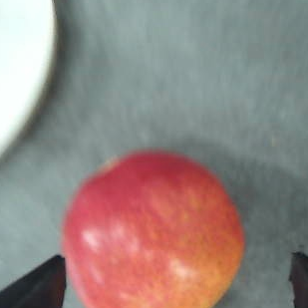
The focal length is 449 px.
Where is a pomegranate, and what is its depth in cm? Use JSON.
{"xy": [154, 242], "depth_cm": 16.3}
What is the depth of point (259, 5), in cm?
24.8
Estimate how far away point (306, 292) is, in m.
0.110
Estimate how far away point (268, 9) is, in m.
0.247
